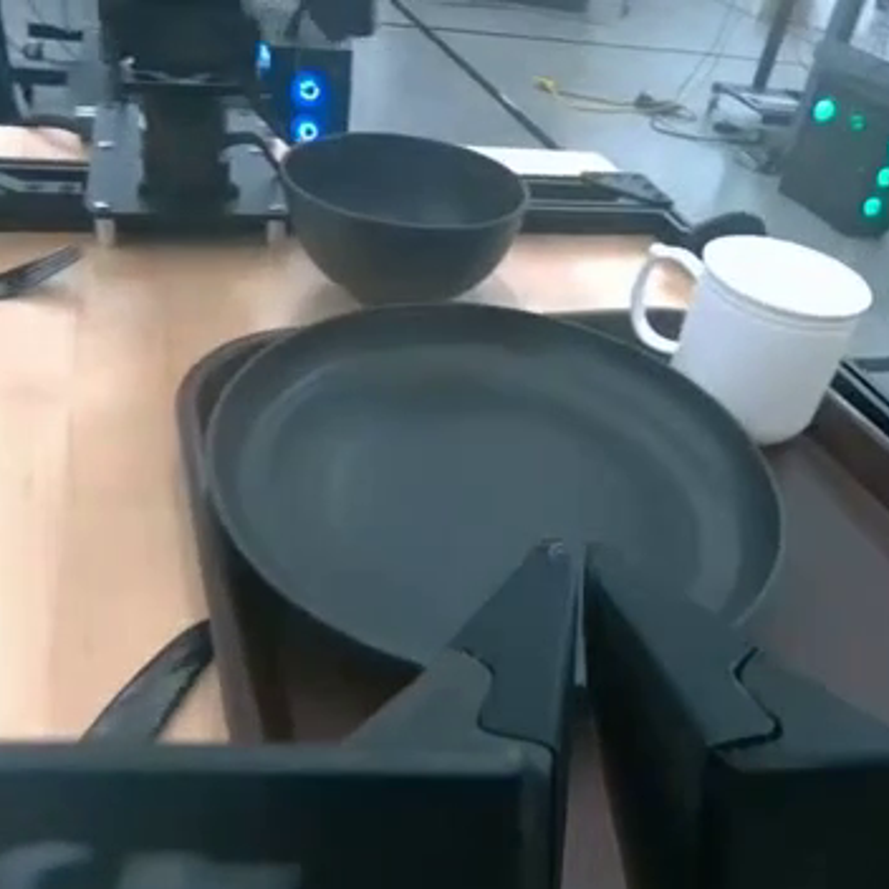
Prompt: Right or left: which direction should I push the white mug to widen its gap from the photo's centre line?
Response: Right

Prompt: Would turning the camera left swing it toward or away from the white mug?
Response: Away from

